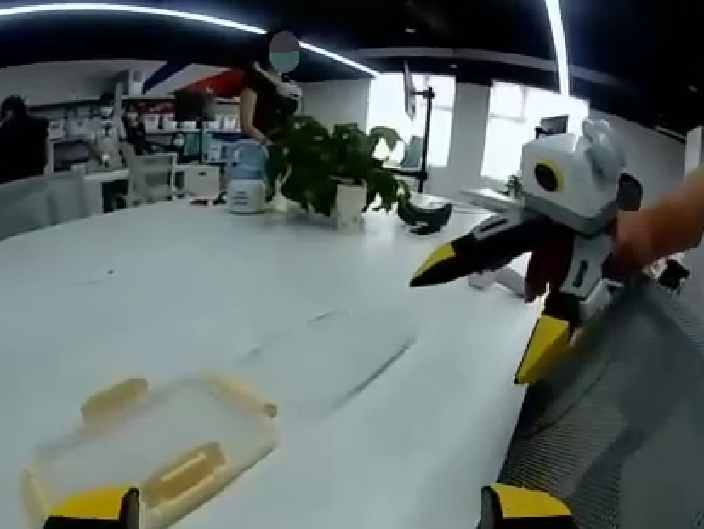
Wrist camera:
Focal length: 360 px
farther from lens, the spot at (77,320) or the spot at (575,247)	the spot at (77,320)
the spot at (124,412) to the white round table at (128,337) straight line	134 mm
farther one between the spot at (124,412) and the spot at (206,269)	the spot at (206,269)
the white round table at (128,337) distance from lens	331 mm
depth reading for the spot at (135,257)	580 mm
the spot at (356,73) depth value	5776 mm
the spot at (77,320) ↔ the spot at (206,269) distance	232 mm
